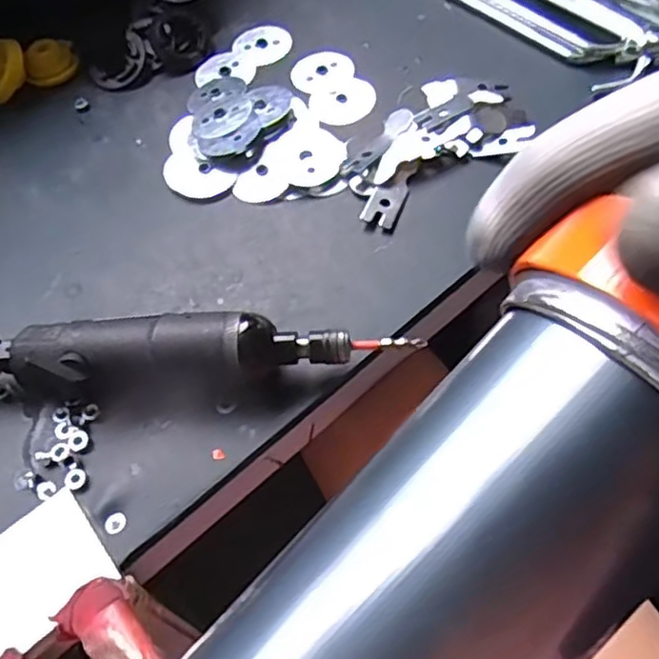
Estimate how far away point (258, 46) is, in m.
0.520
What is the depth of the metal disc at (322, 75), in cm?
50.0
